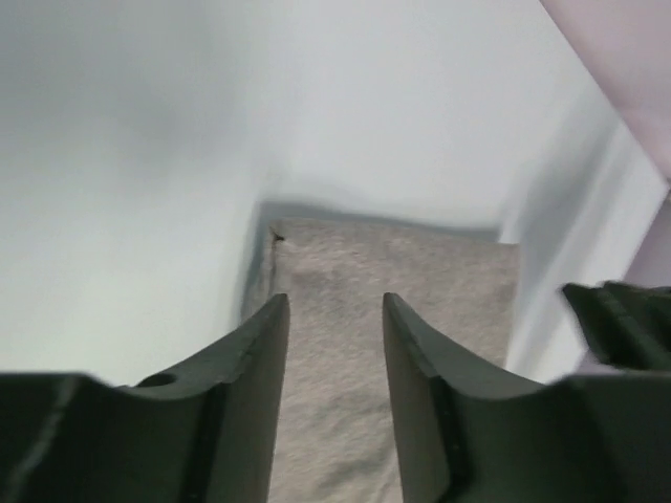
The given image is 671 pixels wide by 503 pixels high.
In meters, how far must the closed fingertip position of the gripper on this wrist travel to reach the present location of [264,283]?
0.073

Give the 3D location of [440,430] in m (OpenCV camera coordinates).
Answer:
(0.017, 0.031, 0.068)

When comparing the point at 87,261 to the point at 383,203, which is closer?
the point at 87,261

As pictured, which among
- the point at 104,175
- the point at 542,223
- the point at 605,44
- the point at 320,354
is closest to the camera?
the point at 104,175

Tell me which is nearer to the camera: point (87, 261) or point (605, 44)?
point (87, 261)

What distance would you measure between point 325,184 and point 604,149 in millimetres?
359

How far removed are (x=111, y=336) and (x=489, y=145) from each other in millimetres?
267

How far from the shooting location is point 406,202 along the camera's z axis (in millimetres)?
267

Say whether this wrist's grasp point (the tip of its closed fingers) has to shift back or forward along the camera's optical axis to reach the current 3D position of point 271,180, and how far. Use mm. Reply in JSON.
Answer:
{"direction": "forward", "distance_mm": 49}

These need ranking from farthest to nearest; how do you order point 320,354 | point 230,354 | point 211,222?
1. point 320,354
2. point 211,222
3. point 230,354

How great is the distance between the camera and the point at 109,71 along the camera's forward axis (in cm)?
14.4

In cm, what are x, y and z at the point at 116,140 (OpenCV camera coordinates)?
(-8.2, -3.9, 15.3)

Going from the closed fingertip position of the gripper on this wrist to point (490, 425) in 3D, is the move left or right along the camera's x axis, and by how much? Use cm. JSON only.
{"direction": "right", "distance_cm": 2.0}

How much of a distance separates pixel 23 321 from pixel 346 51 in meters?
0.180

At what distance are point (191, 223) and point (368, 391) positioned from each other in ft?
0.592

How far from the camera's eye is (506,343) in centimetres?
36.4

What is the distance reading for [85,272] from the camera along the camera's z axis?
165 millimetres

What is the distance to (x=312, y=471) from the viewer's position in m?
0.288

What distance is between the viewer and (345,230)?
0.232 metres

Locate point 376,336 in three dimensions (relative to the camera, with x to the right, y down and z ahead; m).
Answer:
(0.026, 0.061, 0.277)

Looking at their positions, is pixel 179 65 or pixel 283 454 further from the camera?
pixel 283 454

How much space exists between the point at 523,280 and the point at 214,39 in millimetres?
374

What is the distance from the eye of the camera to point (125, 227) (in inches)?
6.58

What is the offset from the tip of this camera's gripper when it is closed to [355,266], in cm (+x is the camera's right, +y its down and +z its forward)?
(1.2, -0.6, 9.3)

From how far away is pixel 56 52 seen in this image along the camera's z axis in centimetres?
13.4

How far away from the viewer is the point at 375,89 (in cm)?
21.7

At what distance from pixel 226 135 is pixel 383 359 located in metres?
0.188
